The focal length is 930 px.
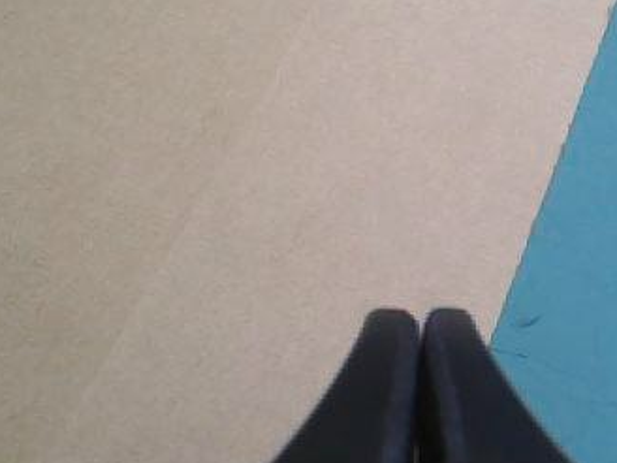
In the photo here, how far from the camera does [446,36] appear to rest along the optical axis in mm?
325

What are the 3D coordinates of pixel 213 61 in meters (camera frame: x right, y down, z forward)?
(-0.032, -0.058, 0.318)

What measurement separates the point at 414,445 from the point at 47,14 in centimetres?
26.0

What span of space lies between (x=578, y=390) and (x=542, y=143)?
0.272 ft

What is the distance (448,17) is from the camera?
32.8 cm

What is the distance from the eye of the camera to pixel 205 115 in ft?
1.02

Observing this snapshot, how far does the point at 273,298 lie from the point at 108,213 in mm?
58

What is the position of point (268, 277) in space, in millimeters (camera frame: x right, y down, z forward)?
(-12, 14, 292)

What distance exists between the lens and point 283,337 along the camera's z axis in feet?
0.94

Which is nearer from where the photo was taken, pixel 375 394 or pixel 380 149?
pixel 375 394

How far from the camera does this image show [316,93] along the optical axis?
12.42 inches

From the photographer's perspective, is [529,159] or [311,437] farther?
[529,159]

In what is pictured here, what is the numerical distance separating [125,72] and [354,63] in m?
0.08

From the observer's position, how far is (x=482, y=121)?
0.31 m

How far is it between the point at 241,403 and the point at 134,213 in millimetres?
68

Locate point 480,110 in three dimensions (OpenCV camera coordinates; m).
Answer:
(0.059, -0.042, 0.315)

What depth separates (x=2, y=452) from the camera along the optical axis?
27.3cm

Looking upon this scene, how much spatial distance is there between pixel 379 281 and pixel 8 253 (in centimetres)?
11.1

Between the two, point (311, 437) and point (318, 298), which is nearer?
point (311, 437)

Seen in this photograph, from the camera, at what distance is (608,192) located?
0.30m

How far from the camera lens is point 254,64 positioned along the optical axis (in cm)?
31.9
